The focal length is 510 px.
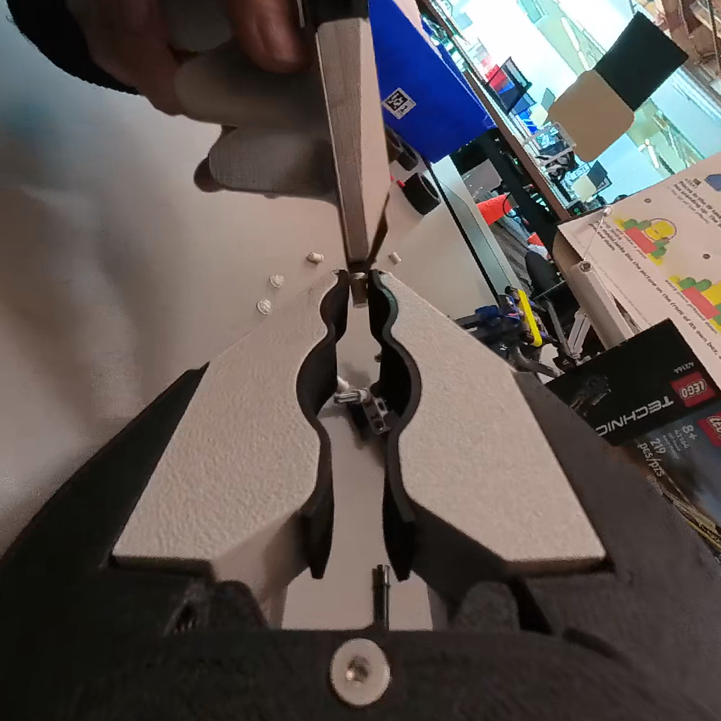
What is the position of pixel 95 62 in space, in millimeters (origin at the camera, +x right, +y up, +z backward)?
(-93, 105, -168)

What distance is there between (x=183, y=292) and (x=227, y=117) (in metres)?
0.089

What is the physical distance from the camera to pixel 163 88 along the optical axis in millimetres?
165

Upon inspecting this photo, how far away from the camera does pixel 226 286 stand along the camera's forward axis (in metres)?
0.233

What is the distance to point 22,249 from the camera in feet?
0.533

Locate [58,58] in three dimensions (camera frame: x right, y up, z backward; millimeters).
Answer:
(-108, 109, -172)

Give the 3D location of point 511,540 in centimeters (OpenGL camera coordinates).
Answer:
(2.0, -2.3, -6.8)

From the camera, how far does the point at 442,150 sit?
71.5cm

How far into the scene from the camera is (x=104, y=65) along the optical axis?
0.165m

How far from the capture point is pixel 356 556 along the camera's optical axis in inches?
8.31

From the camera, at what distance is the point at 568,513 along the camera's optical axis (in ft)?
0.234

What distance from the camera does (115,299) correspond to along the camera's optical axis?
18.1cm

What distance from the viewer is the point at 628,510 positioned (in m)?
0.072
